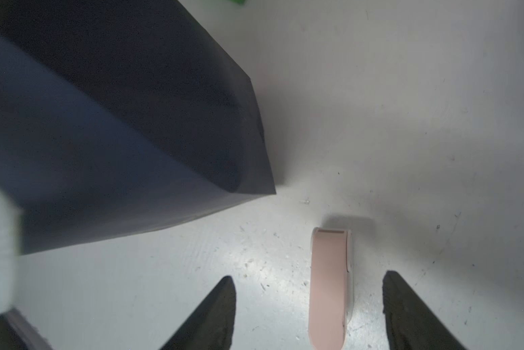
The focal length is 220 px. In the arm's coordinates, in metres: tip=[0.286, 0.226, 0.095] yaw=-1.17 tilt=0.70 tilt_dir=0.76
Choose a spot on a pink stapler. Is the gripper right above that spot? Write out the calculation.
Pink stapler: pixel (327, 281)
Where the gripper would land: (321, 255)
Offset right in the image ≈ 0.004 m
Offset up in the image ≈ -0.014 m
Image right, in the arm's axes = (cos(yaw), sin(yaw)) = (cos(-1.17), sin(-1.17)) = (0.390, -0.921)
Image up, in the arm's axes = (-sin(yaw), cos(yaw)) = (0.921, 0.390)
Move = offset right × image right + offset up × image up = 0.004 × (0.390, -0.921) + (-0.014) × (0.921, 0.390) = (-0.011, -0.009) m
New position = tip + move = (0.286, 0.226) + (-0.011, -0.009) = (0.275, 0.217) m
Distance to move = √((-0.011)² + (-0.009)²) = 0.014 m
Lined up (within 0.02 m)? 0.014 < 0.02, so yes
